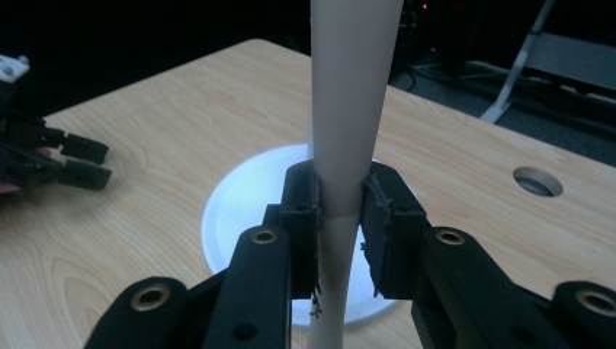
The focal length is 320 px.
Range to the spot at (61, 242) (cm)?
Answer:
28.7cm
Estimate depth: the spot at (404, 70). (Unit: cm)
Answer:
192.3cm
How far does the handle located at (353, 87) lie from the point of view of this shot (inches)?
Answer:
2.8in
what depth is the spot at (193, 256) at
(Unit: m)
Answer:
0.280m
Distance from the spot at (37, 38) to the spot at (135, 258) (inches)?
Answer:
48.7in
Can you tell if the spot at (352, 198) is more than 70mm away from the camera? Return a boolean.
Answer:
true
